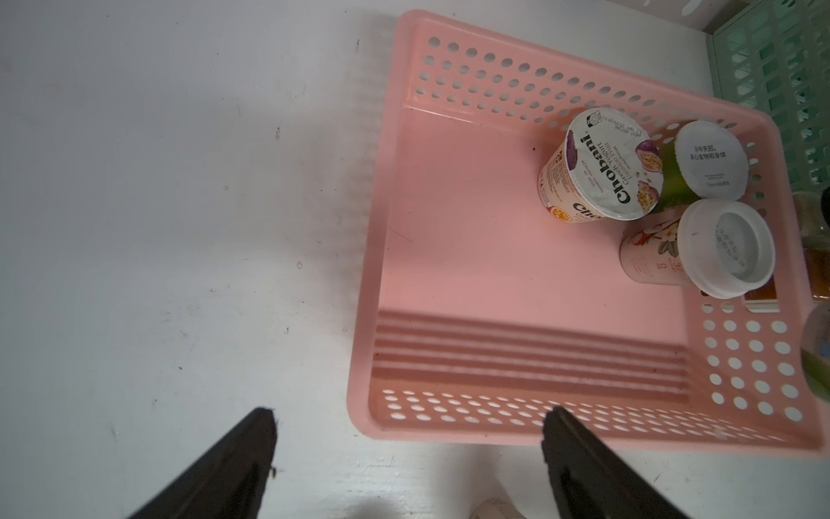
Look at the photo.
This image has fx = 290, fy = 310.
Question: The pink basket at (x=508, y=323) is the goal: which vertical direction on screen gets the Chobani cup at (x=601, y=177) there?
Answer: Down

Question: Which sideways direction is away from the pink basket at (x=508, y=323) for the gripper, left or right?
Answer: Left

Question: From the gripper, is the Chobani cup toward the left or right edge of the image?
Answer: Right

